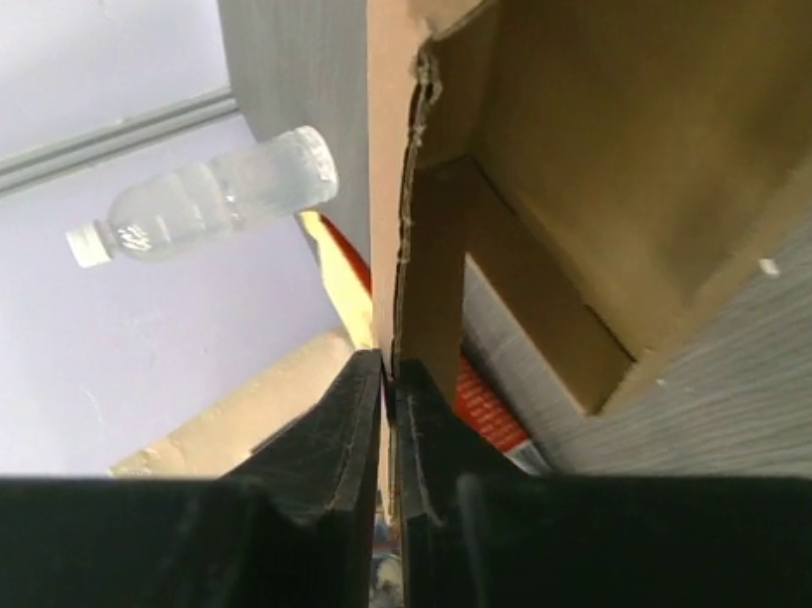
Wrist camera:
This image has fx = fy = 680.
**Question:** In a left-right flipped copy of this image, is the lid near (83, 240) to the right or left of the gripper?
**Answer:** right

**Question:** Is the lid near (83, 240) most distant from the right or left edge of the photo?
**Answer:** right

